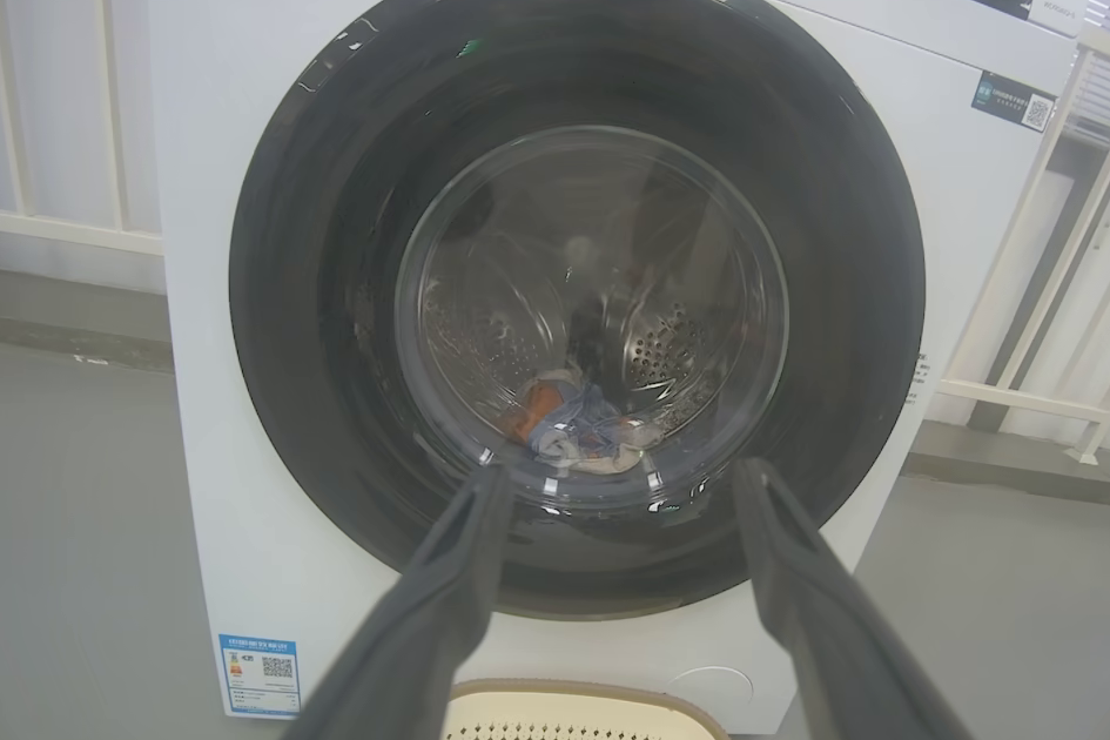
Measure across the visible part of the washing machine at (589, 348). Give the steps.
Physical span ~ 57.2 cm
Opposite edges: (174, 348), (950, 348)
Span in the image = 950 - 174 = 776 px
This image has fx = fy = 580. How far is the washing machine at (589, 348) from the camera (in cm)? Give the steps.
Distance = focal length * physical span / span in the image = 580 * 57.2 / 776 = 42.8 cm
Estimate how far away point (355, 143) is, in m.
0.325
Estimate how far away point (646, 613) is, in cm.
50.1
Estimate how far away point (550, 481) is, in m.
0.500
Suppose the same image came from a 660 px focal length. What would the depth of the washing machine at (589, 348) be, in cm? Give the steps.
Distance = focal length * physical span / span in the image = 660 * 57.2 / 776 = 48.6 cm
